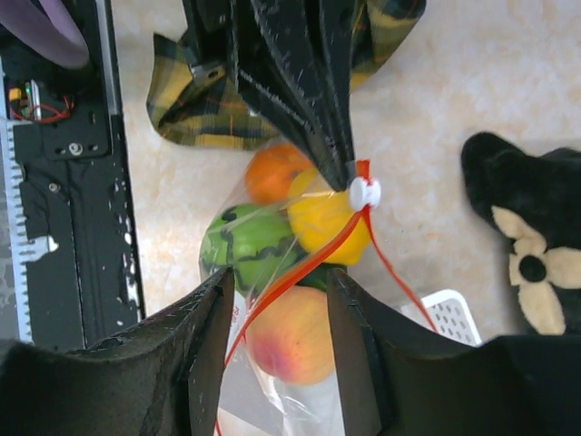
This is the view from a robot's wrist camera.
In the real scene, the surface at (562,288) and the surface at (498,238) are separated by 11 cm, point to point.
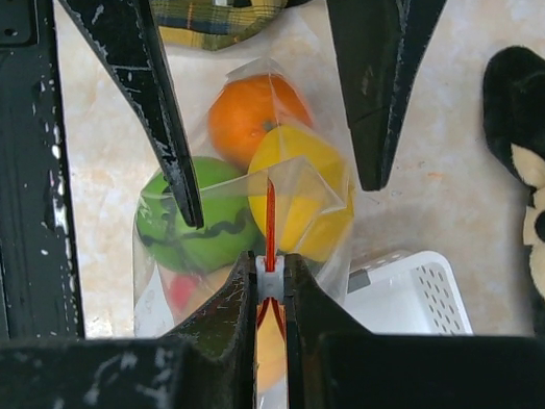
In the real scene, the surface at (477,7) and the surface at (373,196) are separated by 21 cm, point to point.
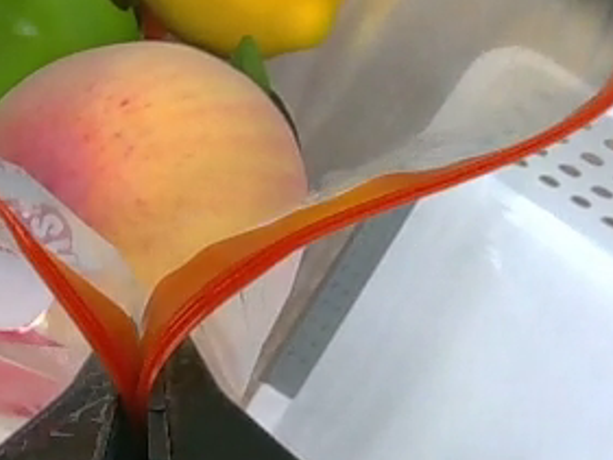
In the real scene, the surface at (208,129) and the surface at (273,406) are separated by 18 cm, point to point.
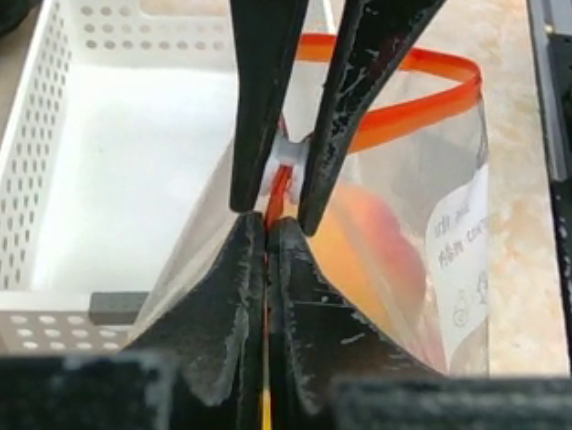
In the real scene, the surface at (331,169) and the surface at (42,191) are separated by 37 cm, point to point.
